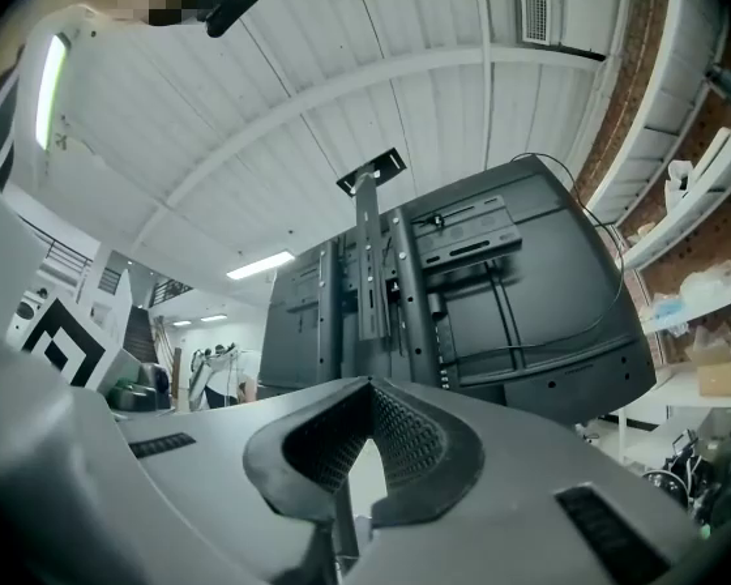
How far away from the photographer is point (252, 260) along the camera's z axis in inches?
119.63

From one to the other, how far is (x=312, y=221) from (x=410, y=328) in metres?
2.367

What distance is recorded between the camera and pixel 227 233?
2343mm

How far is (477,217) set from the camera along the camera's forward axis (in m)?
0.365

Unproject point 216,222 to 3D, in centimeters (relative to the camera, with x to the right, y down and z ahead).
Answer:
(-193.1, -87.0, 212.5)

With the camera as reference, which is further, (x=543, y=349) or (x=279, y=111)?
(x=279, y=111)

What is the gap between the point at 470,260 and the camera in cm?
36.3

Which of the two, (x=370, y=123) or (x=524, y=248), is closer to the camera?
(x=524, y=248)

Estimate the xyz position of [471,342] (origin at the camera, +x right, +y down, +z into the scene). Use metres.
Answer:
(0.217, 0.106, 0.371)

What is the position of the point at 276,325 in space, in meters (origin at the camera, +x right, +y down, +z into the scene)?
(-0.371, 0.140, 0.786)

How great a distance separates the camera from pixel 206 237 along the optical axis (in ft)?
7.636

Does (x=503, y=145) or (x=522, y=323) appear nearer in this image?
(x=522, y=323)

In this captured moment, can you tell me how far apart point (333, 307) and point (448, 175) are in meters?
2.091

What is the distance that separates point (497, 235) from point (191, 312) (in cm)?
703.6

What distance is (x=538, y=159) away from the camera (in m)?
0.409

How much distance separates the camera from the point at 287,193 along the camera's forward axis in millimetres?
1927

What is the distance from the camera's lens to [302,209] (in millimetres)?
2166

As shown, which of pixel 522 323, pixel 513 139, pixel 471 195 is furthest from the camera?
pixel 513 139

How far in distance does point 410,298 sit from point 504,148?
220.4 cm

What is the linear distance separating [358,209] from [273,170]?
1.660 m

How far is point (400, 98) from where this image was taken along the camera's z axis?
110.4 centimetres

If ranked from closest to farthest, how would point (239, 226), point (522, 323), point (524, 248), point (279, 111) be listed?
1. point (522, 323)
2. point (524, 248)
3. point (279, 111)
4. point (239, 226)

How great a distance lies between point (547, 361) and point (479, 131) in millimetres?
2015
